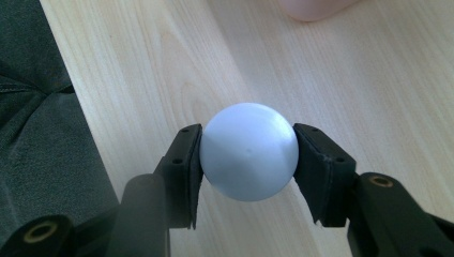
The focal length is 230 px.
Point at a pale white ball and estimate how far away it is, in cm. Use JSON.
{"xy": [248, 153], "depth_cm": 8.7}
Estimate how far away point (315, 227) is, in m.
0.149
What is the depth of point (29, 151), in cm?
23.3
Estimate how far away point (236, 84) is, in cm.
15.1
